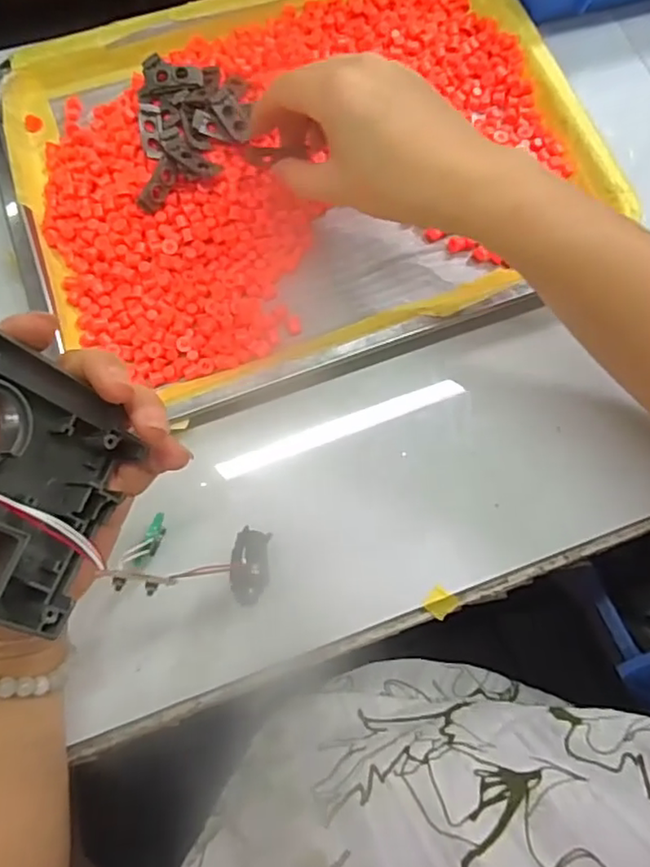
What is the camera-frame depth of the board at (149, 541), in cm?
30.0
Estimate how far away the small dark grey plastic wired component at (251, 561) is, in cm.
28.2
